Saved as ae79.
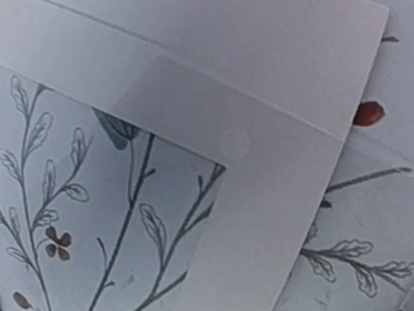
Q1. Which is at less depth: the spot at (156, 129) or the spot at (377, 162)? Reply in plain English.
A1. Should be the spot at (377, 162).

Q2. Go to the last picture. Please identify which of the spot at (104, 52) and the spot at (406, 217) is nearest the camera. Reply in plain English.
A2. Pretty sure it's the spot at (406, 217).

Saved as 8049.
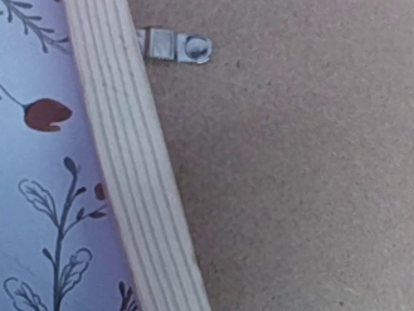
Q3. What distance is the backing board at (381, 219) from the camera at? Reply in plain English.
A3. Somewhere near 11.1 cm.

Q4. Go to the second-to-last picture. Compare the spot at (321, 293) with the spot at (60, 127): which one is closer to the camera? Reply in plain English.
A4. The spot at (321, 293) is closest.

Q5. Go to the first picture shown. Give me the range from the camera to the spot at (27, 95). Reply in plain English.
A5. Close to 13.6 cm.

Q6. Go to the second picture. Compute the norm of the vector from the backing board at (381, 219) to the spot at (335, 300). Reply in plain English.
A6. Close to 2.6 cm.

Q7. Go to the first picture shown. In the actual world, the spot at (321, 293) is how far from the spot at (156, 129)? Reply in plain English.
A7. That's roughly 6.1 cm.

